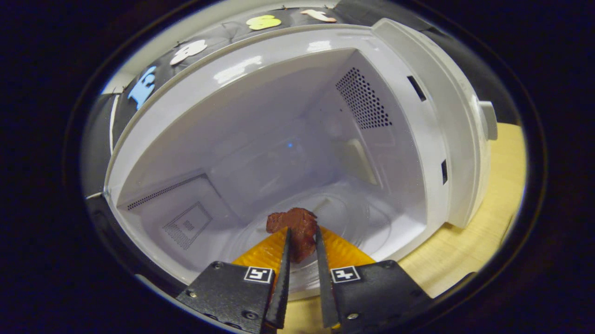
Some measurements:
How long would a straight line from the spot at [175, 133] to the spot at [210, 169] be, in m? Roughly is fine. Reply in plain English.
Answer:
Measured in 3D, the distance from the spot at [175, 133] to the spot at [210, 169] is 0.23 m.
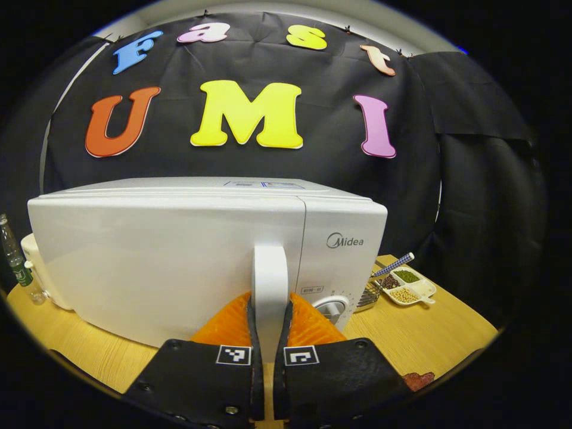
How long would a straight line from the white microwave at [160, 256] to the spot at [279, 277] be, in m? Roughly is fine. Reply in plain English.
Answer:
Measured in 3D, the distance from the white microwave at [160, 256] to the spot at [279, 277] is 0.08 m.
